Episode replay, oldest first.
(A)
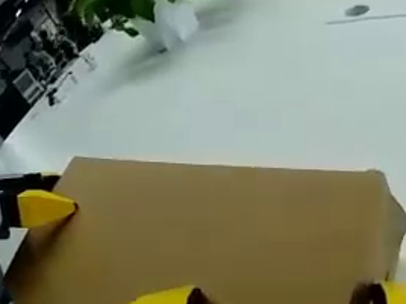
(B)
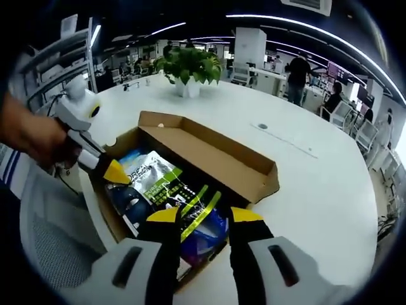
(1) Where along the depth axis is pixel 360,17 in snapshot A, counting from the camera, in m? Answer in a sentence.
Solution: It's 0.400 meters away.
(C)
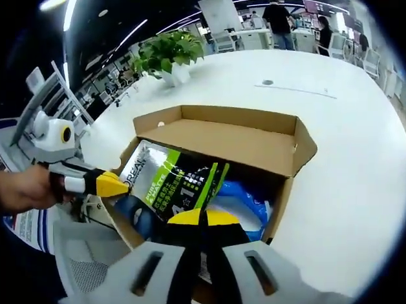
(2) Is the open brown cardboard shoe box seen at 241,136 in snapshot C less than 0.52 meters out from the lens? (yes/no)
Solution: yes
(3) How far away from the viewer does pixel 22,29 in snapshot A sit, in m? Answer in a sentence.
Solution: Its depth is about 5.478 meters.
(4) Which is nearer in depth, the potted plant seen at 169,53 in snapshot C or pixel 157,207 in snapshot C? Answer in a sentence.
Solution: Pixel 157,207 in snapshot C is nearer the lens.
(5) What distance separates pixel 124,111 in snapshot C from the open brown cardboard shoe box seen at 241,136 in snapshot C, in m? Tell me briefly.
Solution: Estimated: 0.845 meters.
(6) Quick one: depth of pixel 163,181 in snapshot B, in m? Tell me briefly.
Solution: About 0.202 meters.
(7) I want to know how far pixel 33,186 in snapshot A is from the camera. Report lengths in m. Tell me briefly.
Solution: Somewhere near 0.308 meters.
